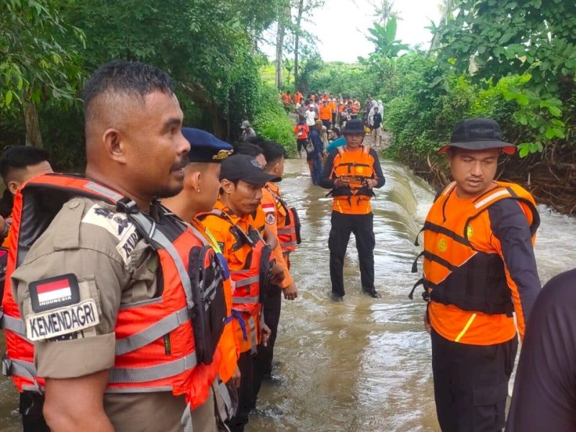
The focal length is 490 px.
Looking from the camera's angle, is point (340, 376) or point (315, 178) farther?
point (315, 178)

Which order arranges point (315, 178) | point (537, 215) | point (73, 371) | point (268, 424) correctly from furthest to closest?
point (315, 178) > point (268, 424) > point (537, 215) > point (73, 371)

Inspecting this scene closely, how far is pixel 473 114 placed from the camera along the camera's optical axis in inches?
564

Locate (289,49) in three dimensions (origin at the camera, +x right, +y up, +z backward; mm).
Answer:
(92, 8539, -25234)

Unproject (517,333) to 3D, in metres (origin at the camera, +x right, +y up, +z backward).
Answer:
(1.27, -0.65, -2.73)

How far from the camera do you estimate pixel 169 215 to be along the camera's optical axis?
169 cm

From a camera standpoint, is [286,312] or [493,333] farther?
[286,312]

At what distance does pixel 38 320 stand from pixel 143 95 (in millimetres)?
694

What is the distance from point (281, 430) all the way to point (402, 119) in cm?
1595

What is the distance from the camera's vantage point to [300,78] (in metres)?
34.9

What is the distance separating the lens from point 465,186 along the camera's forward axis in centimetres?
276

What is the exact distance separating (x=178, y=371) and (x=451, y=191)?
2143mm

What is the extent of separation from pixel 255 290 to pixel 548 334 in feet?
7.28

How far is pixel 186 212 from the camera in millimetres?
2201

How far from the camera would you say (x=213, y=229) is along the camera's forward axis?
2885mm

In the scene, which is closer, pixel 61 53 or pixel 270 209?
pixel 270 209

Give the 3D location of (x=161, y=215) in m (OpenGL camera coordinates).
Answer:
(-0.43, 0.00, -1.67)

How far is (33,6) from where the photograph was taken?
441 centimetres

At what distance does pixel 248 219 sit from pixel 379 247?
5.03 metres

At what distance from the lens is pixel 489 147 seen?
2.70 meters

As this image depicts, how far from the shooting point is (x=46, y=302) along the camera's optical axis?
3.92ft

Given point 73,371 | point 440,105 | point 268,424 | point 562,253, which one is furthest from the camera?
point 440,105

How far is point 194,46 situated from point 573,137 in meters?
9.45
